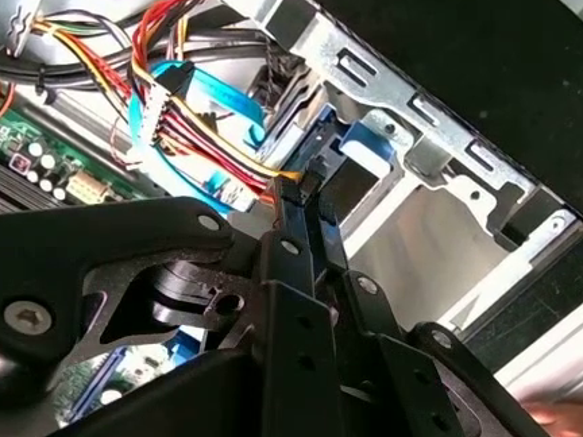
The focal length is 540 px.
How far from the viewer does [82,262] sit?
83mm

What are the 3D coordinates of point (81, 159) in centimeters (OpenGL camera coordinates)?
(-12.8, 3.6, -32.1)

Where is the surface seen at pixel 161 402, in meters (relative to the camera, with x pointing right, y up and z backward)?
(-0.018, -0.025, -0.071)

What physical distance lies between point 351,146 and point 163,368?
284mm

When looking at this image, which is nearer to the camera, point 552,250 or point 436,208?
point 552,250

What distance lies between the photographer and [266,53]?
24.2 centimetres

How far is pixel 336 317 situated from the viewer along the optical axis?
121mm

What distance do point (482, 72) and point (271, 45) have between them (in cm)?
12.1

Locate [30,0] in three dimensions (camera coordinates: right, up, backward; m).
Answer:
(-0.119, 0.100, -0.243)

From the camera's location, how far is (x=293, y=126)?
0.180 metres

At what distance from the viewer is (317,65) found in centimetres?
14.9

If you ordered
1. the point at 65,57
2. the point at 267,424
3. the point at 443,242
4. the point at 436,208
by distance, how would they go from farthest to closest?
the point at 65,57, the point at 436,208, the point at 443,242, the point at 267,424

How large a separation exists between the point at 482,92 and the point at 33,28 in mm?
211

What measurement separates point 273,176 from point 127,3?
0.189 m

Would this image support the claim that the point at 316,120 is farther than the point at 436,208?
No

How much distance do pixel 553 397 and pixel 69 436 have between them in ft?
1.428

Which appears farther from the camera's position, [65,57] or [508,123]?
[65,57]

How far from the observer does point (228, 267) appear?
114 mm

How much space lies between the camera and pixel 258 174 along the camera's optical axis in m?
0.168

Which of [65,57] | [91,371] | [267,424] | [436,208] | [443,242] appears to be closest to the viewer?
[267,424]

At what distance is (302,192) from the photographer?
0.161 metres

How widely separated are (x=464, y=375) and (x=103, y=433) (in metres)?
0.079

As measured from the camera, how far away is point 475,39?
14.0cm
